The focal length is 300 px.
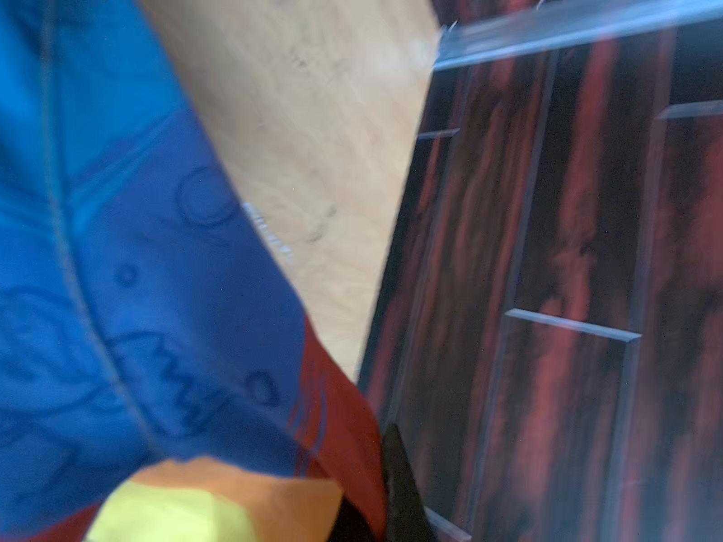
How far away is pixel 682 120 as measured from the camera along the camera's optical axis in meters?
0.352

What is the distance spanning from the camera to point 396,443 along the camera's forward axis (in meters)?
0.083

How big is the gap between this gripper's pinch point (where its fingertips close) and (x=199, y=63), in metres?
0.209

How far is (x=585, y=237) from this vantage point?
1.229 ft

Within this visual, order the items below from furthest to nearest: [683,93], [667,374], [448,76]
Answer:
1. [448,76]
2. [683,93]
3. [667,374]

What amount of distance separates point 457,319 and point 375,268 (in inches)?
5.74

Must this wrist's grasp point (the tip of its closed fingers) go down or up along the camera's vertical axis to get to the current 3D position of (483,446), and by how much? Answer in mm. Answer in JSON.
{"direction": "down", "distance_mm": 152}

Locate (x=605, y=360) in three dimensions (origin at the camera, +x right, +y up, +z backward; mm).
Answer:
(275, -94, -335)

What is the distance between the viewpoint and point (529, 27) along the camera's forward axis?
1.362 feet

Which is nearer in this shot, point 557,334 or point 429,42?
point 557,334

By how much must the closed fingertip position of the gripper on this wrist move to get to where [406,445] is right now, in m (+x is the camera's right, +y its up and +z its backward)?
(0.060, -0.174, -0.324)

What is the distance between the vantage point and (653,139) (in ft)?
1.188

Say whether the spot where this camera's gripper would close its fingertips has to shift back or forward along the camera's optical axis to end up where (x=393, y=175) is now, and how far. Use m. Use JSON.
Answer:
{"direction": "forward", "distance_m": 0.290}

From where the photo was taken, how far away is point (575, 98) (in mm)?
413

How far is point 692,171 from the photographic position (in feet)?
1.104

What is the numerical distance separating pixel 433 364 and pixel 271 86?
36.5 centimetres

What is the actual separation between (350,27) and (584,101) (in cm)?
33.9

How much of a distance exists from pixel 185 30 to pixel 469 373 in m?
0.420

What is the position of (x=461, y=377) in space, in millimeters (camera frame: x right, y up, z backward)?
(135, -134, -406)

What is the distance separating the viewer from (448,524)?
14.55 inches

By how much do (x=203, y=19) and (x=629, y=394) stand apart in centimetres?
48.0

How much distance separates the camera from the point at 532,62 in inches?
17.60

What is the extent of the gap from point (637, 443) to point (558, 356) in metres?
0.100

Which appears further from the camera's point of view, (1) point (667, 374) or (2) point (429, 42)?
(2) point (429, 42)

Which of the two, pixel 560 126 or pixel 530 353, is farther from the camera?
pixel 560 126

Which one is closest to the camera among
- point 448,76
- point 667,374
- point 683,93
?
point 667,374

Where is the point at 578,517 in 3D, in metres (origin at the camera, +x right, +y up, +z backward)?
(0.228, -0.242, -0.314)
